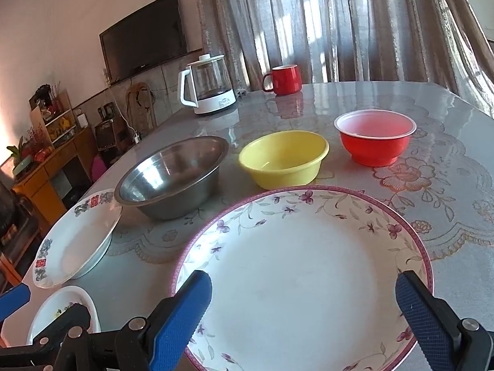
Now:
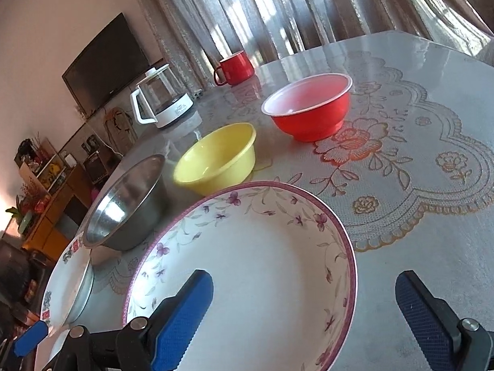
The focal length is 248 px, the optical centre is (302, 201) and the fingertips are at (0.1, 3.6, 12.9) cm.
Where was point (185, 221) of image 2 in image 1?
[253, 205]
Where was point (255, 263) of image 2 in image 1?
[324, 257]
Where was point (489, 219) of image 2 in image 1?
out of view
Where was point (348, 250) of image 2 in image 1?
[424, 255]
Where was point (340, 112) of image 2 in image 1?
[400, 148]
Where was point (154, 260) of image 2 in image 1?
[212, 236]
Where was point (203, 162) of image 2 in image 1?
[264, 157]
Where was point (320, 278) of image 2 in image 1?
[391, 276]
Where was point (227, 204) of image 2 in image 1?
[299, 200]
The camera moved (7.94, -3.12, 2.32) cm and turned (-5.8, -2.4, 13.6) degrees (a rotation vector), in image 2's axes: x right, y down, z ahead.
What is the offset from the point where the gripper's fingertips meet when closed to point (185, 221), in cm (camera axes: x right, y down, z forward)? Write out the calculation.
Match in image 1: (253, 205)
Lens distortion: too large to triangulate
Depth ≈ 23.9 cm
Right of the camera ≈ -12.3 cm
Down from the camera ≈ 2.1 cm
From the fingertips = (right, down, depth) − fingertips = (-12.3, 2.1, 23.9) − (0.1, 3.6, 12.9) = (-12.4, -1.5, 11.0) cm
Between the fingers? no
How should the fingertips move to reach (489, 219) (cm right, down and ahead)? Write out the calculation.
Match in image 1: out of view, so can't triangulate
Depth ≈ 15.6 cm
Right of the camera ≈ 14.9 cm
Down from the camera ≈ 1.5 cm
From the fingertips = (right, down, depth) − fingertips = (14.9, 1.5, 15.6) − (0.1, 3.6, 12.9) = (14.8, -2.1, 2.7) cm
Between the fingers? no
